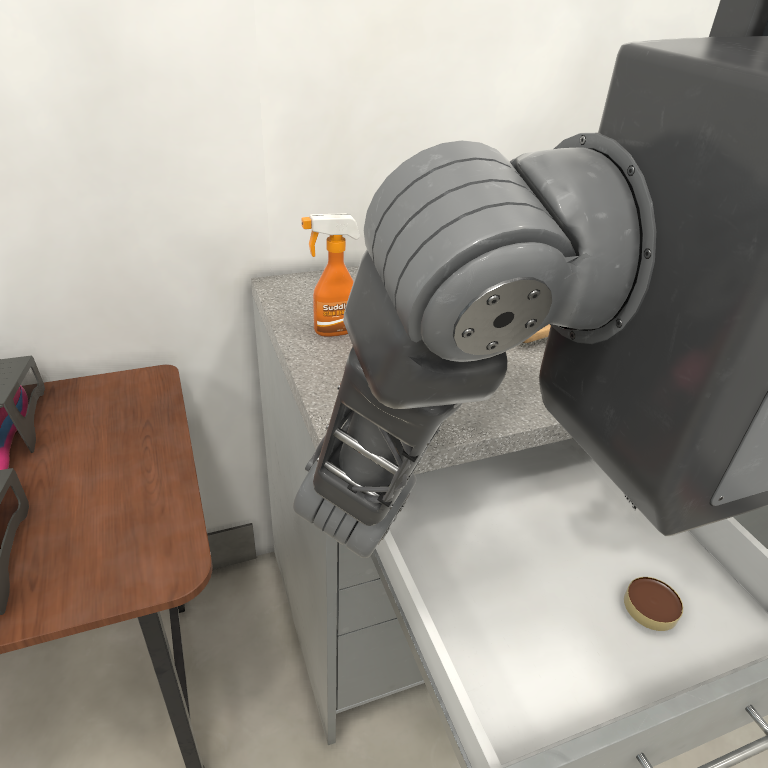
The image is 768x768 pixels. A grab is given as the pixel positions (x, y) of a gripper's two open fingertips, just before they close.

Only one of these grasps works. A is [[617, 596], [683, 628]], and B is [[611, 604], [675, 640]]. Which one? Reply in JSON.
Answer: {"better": "A", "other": "slips"}

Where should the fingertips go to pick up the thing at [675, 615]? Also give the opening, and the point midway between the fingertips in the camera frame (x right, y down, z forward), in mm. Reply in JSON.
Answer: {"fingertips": [[621, 588], [684, 624]], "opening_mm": 90, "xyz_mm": [381, 315, 864]}

